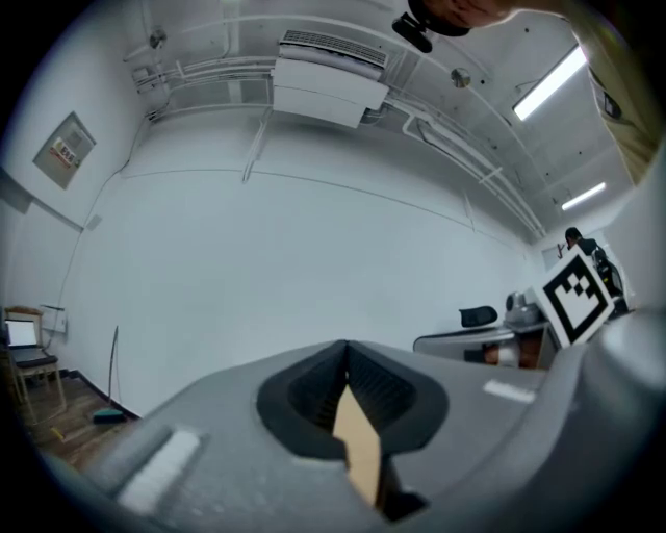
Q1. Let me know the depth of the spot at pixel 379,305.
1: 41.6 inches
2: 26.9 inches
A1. 1

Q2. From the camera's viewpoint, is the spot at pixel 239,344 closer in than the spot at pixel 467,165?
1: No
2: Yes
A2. 2

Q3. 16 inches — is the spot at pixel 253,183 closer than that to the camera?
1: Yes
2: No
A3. 2

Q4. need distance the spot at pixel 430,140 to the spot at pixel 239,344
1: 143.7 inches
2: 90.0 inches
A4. 2

